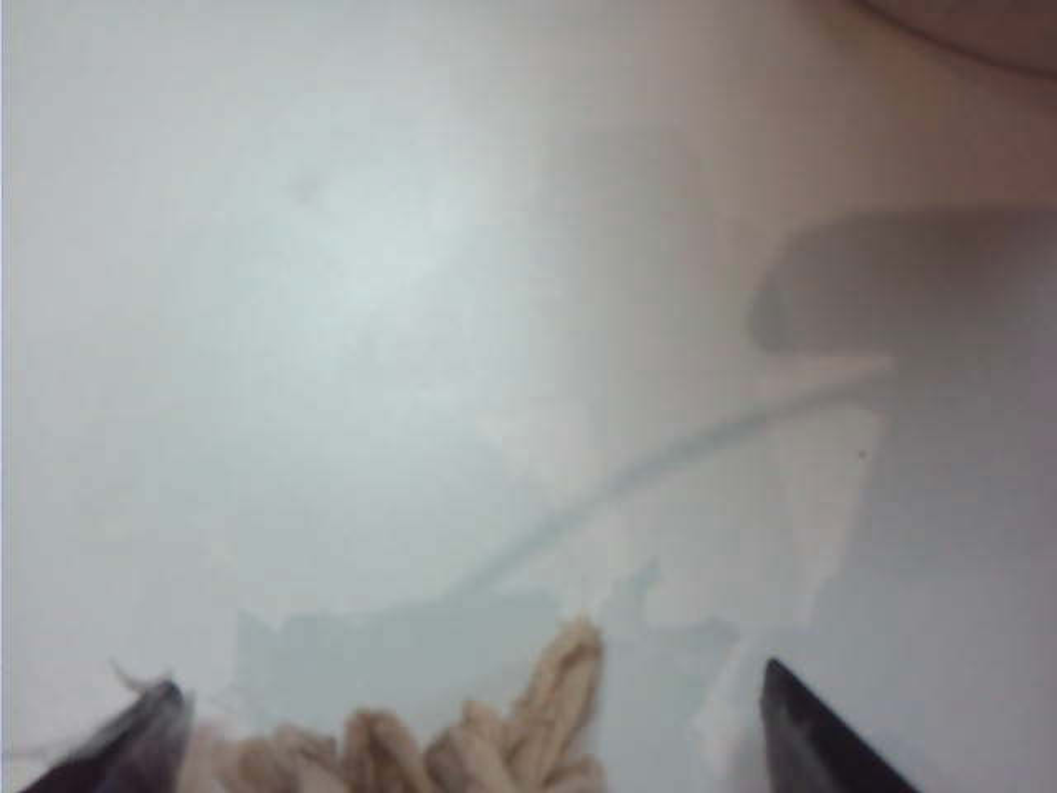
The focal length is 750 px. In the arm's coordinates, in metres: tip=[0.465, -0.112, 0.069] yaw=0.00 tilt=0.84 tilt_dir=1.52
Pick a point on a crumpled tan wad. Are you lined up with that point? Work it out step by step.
Crumpled tan wad: at (481, 734)
Where the gripper would land if lowered straight down: (473, 689)
Error right in the image ≈ 0.002 m
Error up in the image ≈ -0.007 m
Image right, in the arm's axes = (cos(yaw), sin(yaw)) = (cos(0.00), sin(0.00)) = (1.000, 0.000)
Image up, in the arm's axes = (-sin(yaw), cos(yaw)) = (0.000, 1.000)
Move = error right * image right + error up * image up = 0.002 * (1.000, 0.000) + (-0.007) * (0.000, 1.000) = (0.002, -0.007) m
Target = tip + move = (0.465, -0.112) + (0.002, -0.007) = (0.467, -0.119) m
Distance to move = sqrt(0.002^2 + (-0.007)^2) = 0.007 m
Lined up (within 0.02 m)? 0.007 < 0.02, so yes
